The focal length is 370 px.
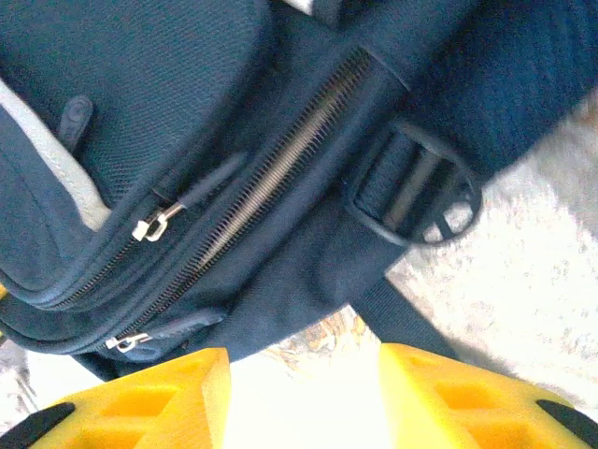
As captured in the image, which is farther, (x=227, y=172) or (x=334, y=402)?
(x=334, y=402)

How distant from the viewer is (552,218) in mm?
124

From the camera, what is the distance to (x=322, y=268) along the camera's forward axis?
13.6cm

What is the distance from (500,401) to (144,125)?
0.451ft

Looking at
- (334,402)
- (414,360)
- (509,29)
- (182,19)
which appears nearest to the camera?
(414,360)

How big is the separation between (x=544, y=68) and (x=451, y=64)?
0.084 feet

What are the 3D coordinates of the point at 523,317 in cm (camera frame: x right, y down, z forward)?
(8.1, 3.4, 13.1)

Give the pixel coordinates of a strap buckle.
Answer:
[420,196]

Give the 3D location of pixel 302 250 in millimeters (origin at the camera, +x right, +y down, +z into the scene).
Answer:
(0, 10, 135)

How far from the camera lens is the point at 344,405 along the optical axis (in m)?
0.19

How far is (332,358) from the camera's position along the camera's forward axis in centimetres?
18.9

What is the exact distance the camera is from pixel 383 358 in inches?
3.49

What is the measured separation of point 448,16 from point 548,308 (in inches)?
4.02

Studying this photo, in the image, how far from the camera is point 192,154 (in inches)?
5.05

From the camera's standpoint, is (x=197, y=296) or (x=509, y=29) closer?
(x=509, y=29)

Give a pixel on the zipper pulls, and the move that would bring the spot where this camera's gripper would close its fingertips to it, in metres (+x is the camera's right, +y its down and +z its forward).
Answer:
[154, 225], offset (-0.055, -0.035, 0.040)

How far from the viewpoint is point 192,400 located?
6.6cm

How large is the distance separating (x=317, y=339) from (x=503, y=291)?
96 millimetres

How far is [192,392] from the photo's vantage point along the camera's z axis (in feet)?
0.22
